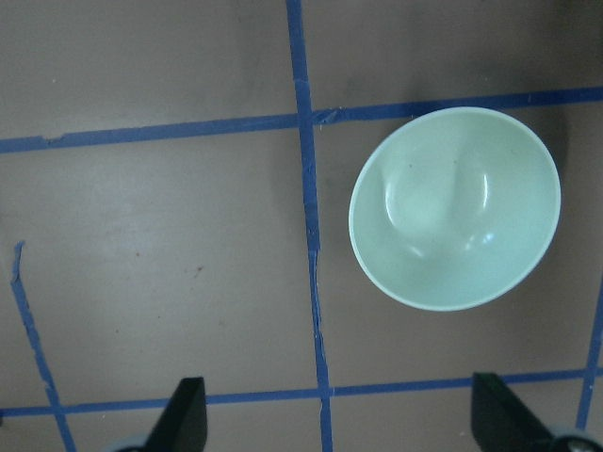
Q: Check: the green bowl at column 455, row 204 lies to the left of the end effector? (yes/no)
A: no
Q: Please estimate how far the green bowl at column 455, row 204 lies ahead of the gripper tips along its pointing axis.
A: about 18.2 centimetres
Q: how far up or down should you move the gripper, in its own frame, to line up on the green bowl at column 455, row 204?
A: up 5.4 centimetres
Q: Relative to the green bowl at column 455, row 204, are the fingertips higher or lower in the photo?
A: lower
